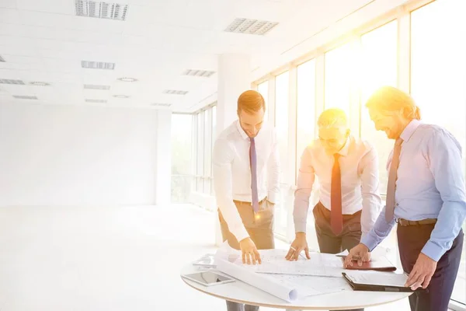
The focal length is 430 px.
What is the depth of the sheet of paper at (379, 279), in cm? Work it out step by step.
Endpoints: (343, 273), (408, 277)
Real span ≈ 27.4 cm
Apparent span = √((408 − 343)² + (277 − 273)²) = 65 px
Distance from the camera = focal length × real span ÷ apparent span = 430 × 27.4 ÷ 65 = 181.3 cm
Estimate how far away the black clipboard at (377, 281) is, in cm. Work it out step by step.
Endpoints: (342, 276), (407, 278)
Real span ≈ 25.5 cm
Apparent span = √((407 − 342)² + (278 − 276)²) = 65 px
Distance from the camera = focal length × real span ÷ apparent span = 430 × 25.5 ÷ 65 = 168.7 cm
